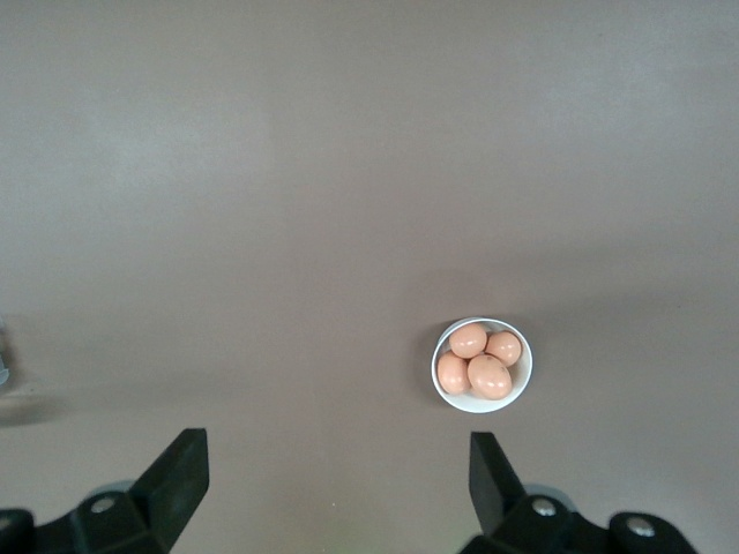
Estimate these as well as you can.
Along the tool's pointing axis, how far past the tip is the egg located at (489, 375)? 32.5 centimeters
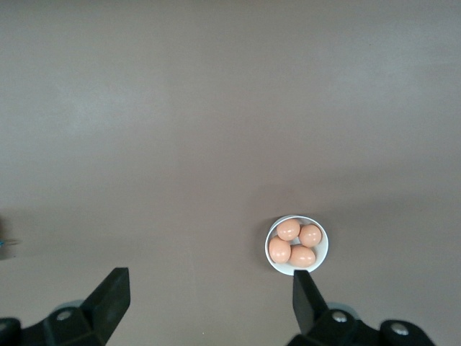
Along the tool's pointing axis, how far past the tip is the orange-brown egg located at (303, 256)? 34.2 centimeters
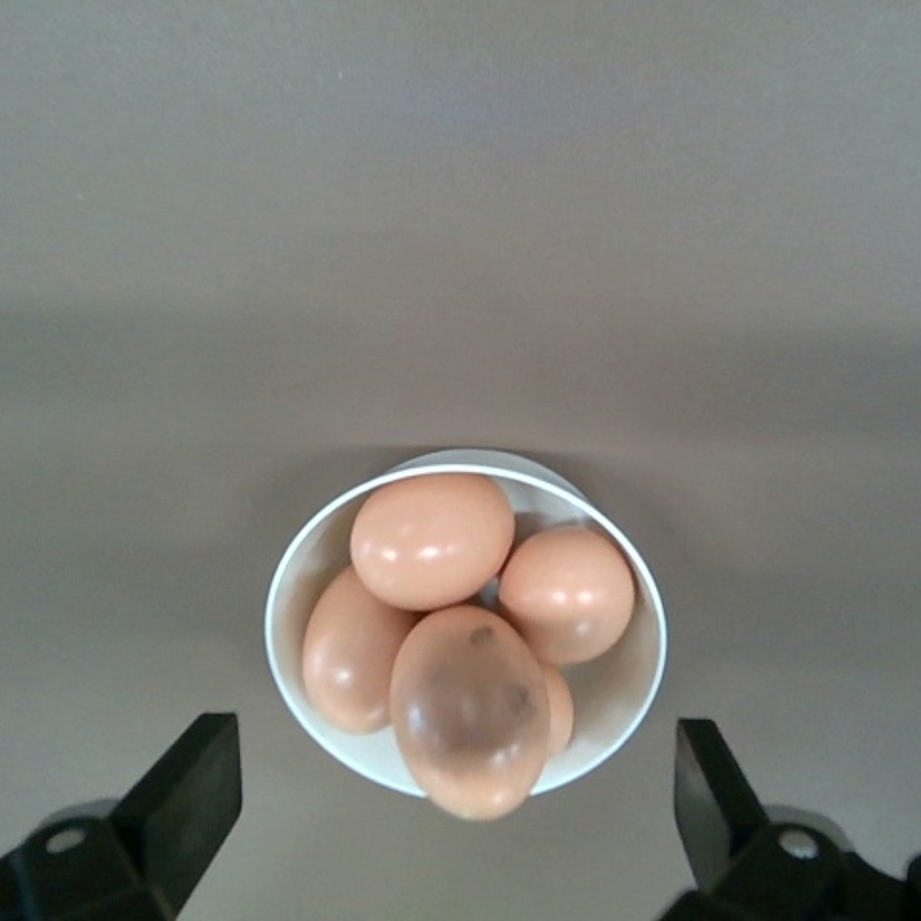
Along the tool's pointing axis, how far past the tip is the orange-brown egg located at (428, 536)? 4.6 centimeters
